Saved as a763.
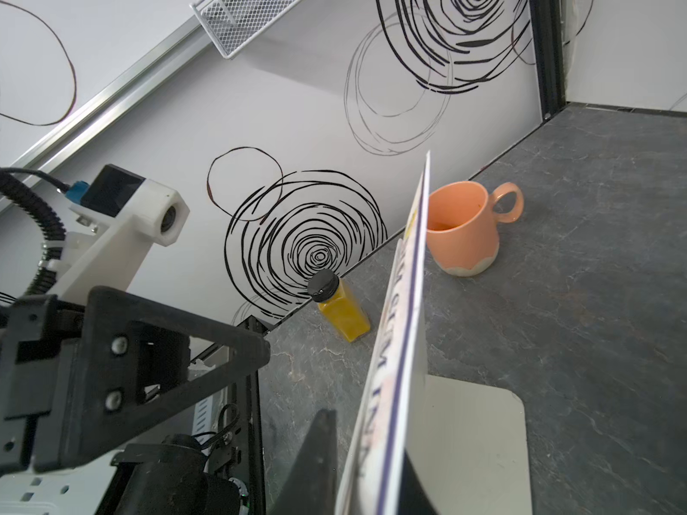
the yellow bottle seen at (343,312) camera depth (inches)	15.3
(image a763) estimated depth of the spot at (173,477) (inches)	11.0
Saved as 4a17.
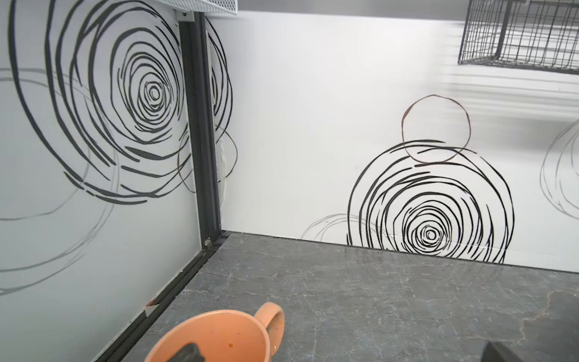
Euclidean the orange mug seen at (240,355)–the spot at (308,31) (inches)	17.8
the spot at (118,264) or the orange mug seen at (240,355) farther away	spot at (118,264)
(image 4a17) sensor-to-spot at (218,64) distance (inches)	22.4
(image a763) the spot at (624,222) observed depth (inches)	12.9
